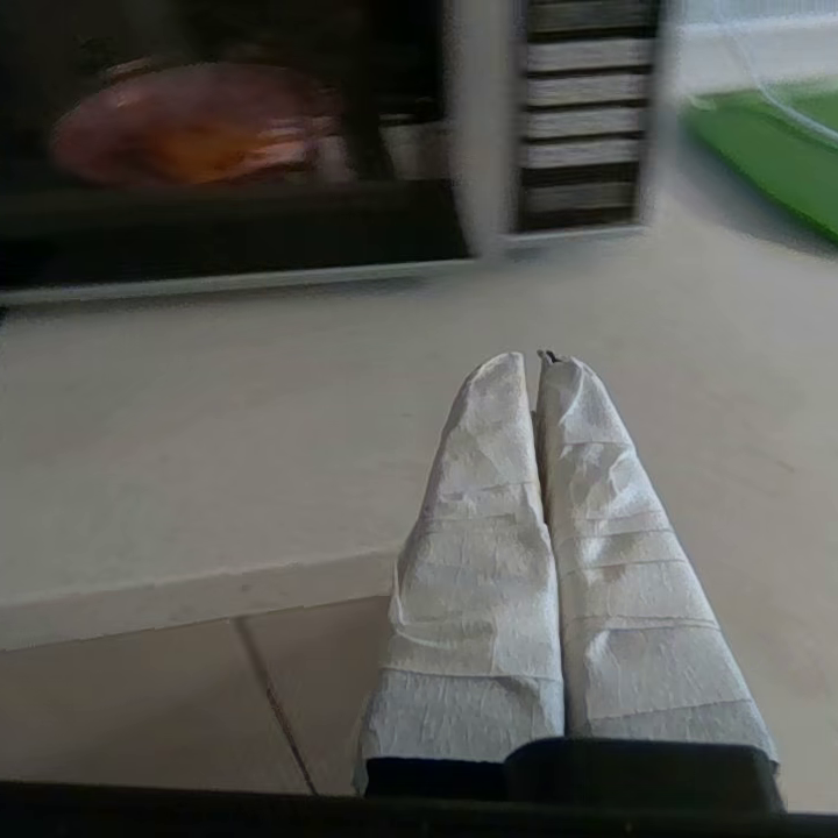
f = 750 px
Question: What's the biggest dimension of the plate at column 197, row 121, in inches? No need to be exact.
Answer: 6 inches

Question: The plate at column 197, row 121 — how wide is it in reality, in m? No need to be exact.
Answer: 0.07 metres

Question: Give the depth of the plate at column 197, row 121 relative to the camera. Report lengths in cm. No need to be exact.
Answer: 42 centimetres

